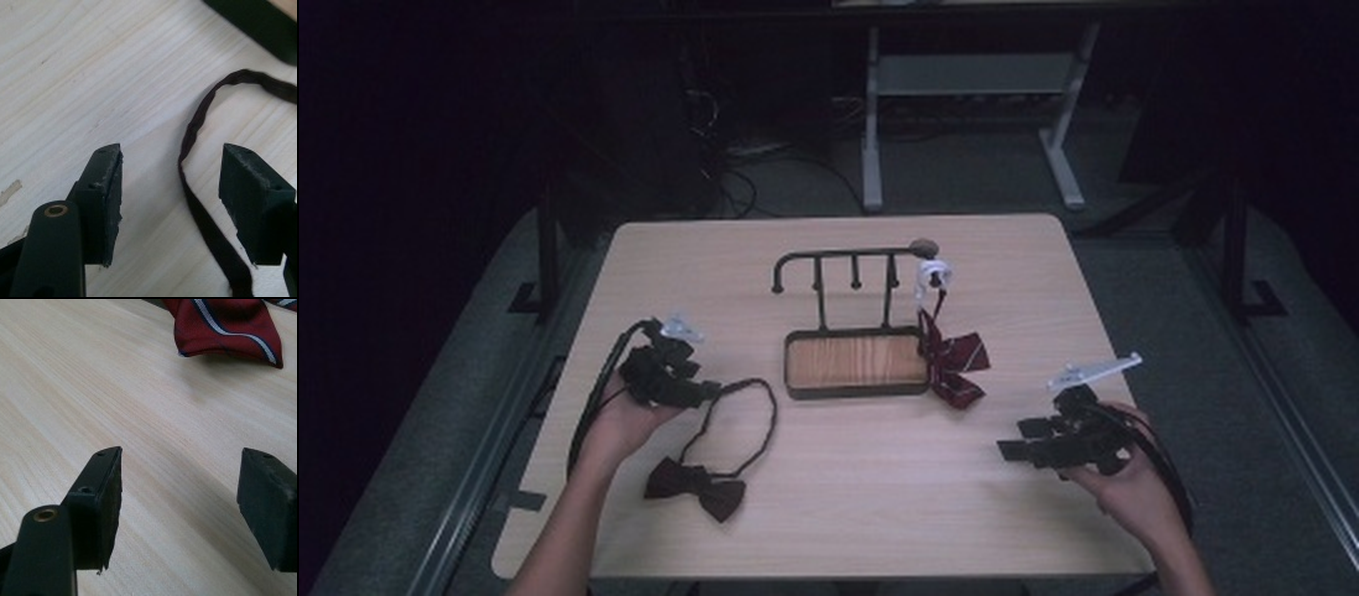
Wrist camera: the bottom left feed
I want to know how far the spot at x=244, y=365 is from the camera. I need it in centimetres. Approximately 15.9 cm.
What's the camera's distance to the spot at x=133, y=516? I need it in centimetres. Looks like 14.8 cm.
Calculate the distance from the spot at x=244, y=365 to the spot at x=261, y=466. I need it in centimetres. It comes to 9.6 cm.
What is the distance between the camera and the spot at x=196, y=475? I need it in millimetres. It's roughly 146 mm from the lens.
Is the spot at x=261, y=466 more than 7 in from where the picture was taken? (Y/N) N.
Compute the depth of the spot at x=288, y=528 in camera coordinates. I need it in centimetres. Its depth is about 6.9 cm.
